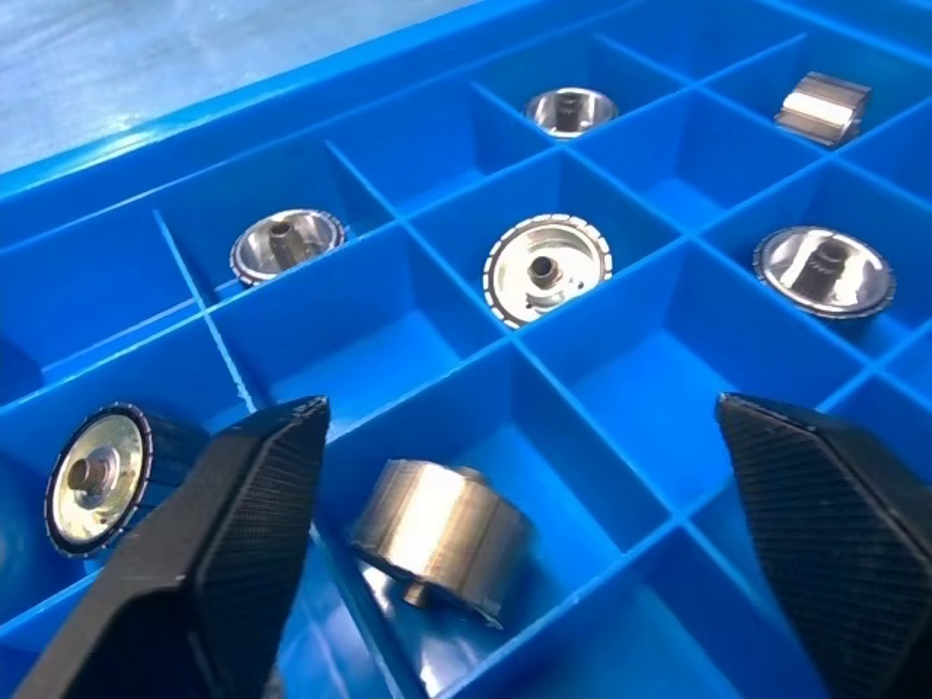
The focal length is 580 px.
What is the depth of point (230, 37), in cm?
39.8
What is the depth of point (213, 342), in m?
0.149
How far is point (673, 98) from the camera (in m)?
0.184
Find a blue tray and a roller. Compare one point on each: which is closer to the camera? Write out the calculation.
Blue tray: pixel (612, 385), depth ≈ 16.7 cm
Roller: pixel (440, 538), depth ≈ 11.5 cm
Comparison: 11.5 < 16.7
Closer: roller
